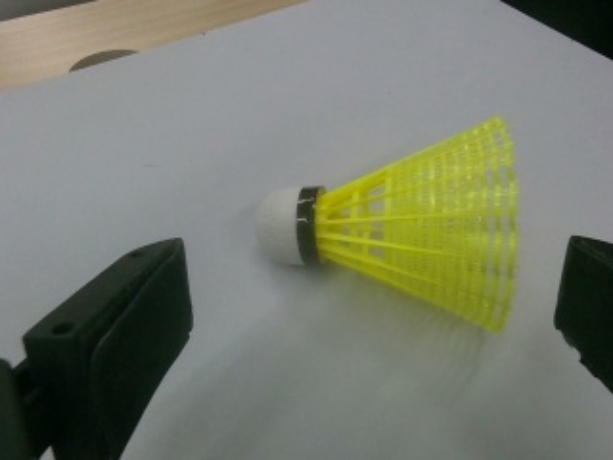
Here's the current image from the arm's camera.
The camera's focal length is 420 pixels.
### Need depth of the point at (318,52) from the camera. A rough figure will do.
Estimated at 9 in.

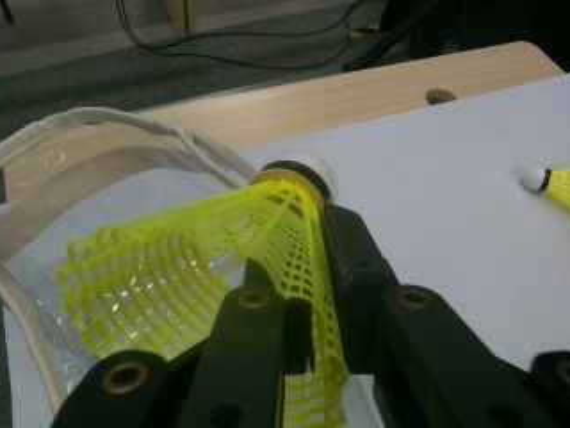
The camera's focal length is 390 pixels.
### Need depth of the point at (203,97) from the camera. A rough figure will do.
Estimated at 55 in.

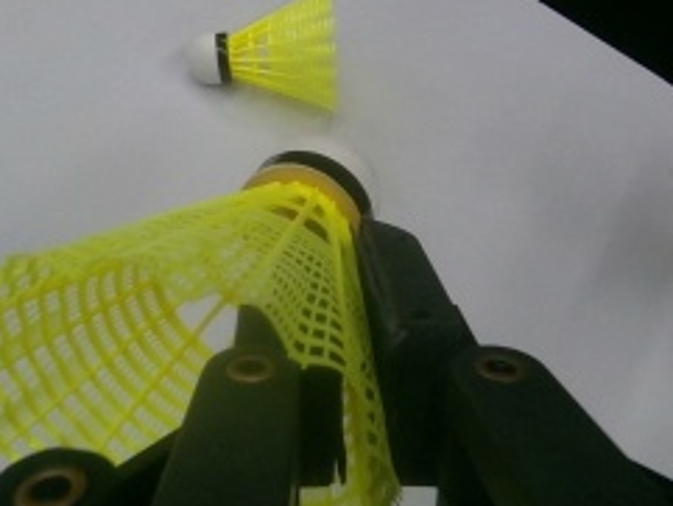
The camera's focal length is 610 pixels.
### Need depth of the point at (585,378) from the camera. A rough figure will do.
Estimated at 12 in.

